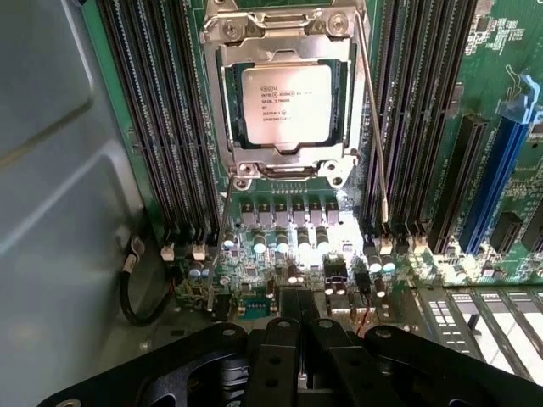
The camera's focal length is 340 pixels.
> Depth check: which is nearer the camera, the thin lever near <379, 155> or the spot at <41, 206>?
spot at <41, 206>
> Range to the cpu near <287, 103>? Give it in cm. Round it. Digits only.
16
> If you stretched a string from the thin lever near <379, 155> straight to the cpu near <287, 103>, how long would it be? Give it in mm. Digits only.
58
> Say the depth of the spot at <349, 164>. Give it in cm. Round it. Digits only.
19
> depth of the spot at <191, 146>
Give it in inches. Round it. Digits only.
7
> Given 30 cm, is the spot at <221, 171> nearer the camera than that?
Yep
